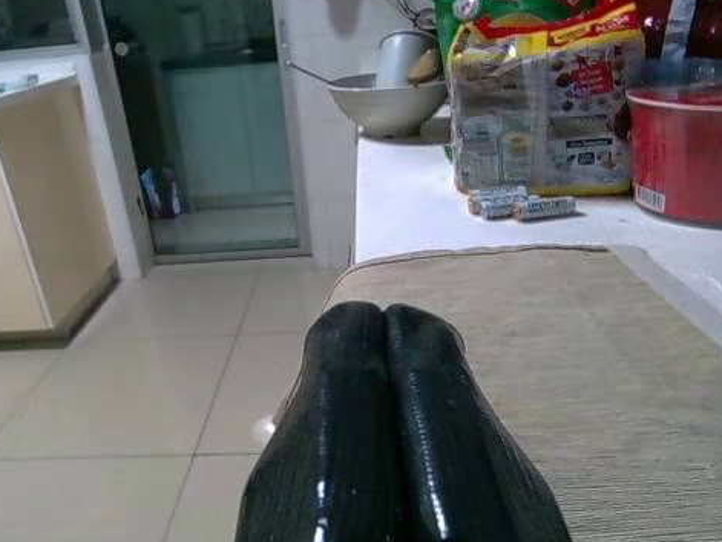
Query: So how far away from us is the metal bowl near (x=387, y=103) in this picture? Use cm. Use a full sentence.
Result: The metal bowl near (x=387, y=103) has a depth from the camera of 73 centimetres.
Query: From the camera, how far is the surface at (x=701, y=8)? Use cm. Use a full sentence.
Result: From the lens, the surface at (x=701, y=8) is about 51 centimetres away.
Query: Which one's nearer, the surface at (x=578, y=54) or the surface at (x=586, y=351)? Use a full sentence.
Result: Looking at the surface at (x=578, y=54) and the surface at (x=586, y=351), the camera sits closer to the surface at (x=586, y=351).
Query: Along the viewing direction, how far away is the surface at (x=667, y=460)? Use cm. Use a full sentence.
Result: The range from the camera to the surface at (x=667, y=460) is 23 centimetres.
